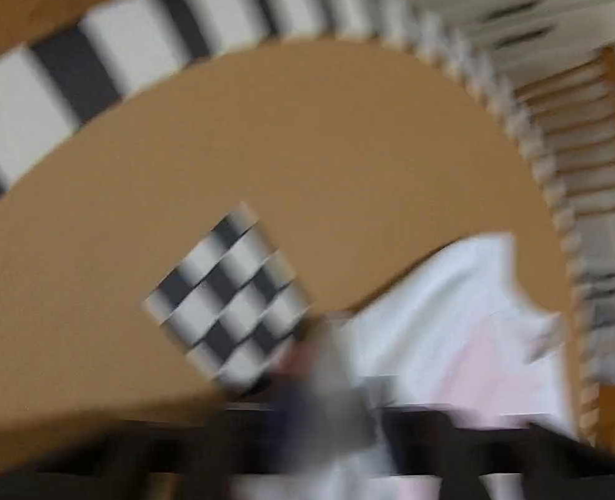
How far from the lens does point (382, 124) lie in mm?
280

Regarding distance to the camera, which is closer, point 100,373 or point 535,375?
point 100,373

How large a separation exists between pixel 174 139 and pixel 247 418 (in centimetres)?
10.9

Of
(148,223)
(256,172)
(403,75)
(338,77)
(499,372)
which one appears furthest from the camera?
(499,372)

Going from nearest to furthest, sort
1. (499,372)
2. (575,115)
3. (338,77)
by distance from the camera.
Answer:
(338,77), (499,372), (575,115)

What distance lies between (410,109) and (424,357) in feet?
0.551

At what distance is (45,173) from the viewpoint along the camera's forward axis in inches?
5.02

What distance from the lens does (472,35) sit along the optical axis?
94.6cm

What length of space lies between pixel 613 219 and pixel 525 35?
565mm

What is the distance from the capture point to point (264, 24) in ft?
0.693

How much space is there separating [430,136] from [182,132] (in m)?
0.214

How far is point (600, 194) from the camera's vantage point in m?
0.968

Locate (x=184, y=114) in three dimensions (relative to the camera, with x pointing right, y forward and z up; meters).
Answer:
(-0.048, 0.171, 0.052)

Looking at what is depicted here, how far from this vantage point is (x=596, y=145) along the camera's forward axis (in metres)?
0.914

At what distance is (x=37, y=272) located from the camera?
122 millimetres

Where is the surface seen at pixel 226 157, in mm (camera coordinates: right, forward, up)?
(-33, 184, 37)

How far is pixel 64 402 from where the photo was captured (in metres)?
0.121

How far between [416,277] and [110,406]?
0.639ft

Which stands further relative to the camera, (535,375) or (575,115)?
(575,115)

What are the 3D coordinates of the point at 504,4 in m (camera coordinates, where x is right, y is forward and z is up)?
(0.420, 0.857, 0.546)

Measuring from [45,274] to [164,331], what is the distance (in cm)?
4.5

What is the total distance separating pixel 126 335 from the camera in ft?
0.463

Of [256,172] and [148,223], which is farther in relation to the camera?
[256,172]
